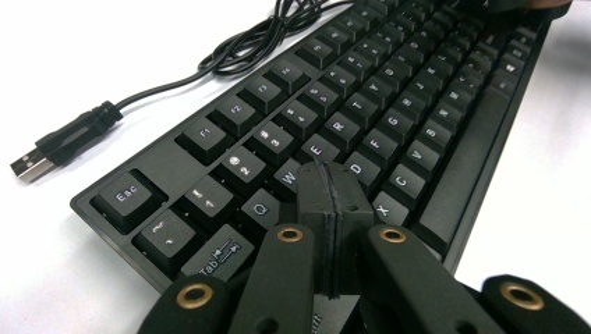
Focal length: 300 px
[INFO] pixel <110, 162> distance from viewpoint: 137 mm.
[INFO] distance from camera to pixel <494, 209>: 157 mm.
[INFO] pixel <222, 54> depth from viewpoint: 170 mm.
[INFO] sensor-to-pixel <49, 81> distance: 156 mm.
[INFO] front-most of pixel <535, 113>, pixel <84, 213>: Pixel <84, 213>.
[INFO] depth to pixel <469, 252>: 141 mm.
